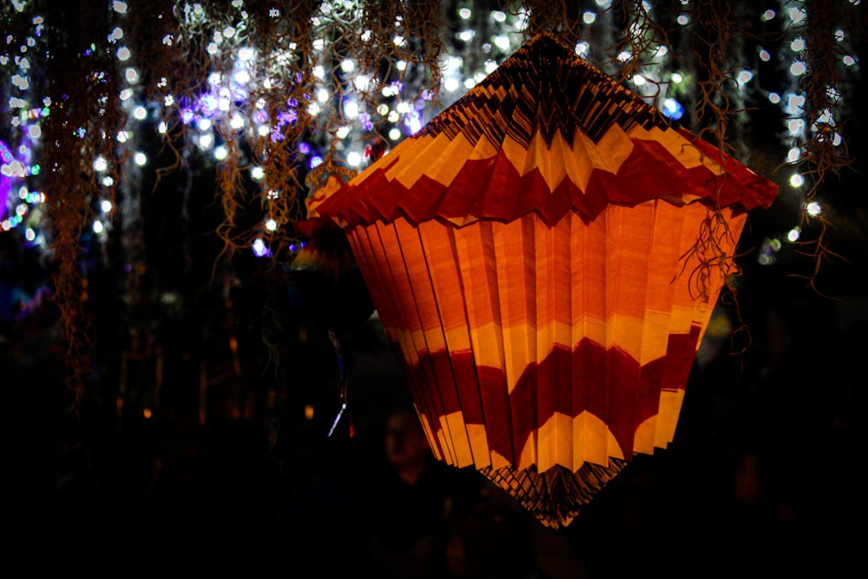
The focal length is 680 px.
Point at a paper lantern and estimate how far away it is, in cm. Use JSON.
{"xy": [547, 270], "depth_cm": 54.3}
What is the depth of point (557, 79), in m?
0.592
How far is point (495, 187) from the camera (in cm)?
52.5
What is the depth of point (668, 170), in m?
0.515
